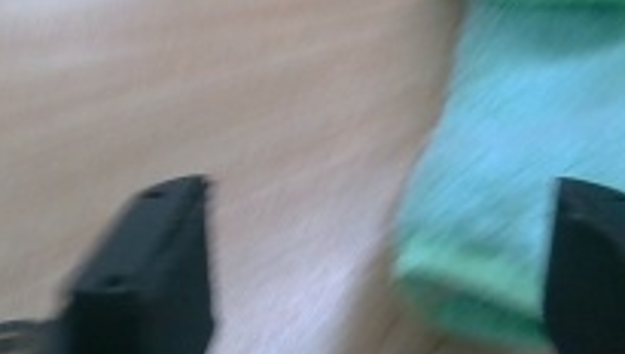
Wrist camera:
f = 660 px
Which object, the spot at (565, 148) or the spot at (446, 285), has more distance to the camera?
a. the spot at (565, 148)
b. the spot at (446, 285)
a. the spot at (565, 148)

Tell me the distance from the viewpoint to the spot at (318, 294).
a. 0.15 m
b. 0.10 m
a. 0.15 m

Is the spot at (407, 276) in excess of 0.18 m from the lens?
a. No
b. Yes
a. No

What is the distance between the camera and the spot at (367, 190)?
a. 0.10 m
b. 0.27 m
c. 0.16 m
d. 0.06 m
c. 0.16 m

